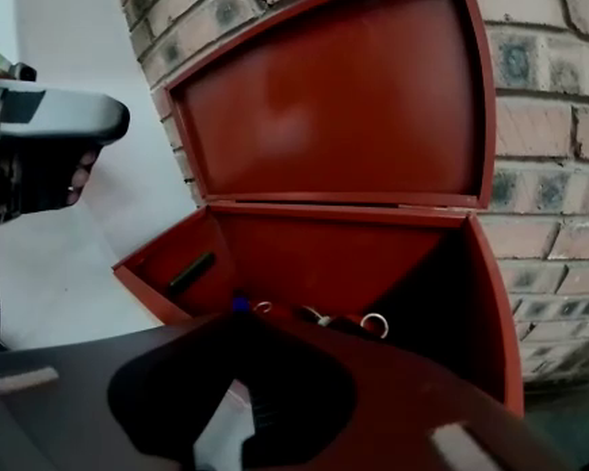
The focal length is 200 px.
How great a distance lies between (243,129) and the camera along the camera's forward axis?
0.722ft

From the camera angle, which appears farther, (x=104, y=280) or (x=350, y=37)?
(x=104, y=280)

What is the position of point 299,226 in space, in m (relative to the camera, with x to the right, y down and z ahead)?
(0.007, -0.010, 0.249)

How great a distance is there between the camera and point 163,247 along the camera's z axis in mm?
237

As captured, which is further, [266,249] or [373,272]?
[266,249]

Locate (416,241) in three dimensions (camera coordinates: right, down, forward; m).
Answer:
(0.119, 0.007, 0.194)

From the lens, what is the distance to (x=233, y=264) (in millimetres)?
360

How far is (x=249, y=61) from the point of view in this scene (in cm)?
16.7

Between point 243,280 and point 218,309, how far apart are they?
70 millimetres

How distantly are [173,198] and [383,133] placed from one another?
0.34m

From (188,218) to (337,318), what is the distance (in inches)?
9.15

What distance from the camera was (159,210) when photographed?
1.007ft

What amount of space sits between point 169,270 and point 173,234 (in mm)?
53

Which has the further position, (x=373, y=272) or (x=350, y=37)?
(x=373, y=272)

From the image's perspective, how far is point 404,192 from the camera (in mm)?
185

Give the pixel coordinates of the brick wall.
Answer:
(569, 88)

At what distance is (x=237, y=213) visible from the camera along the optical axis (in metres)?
0.28

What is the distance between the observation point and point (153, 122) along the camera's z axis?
262mm
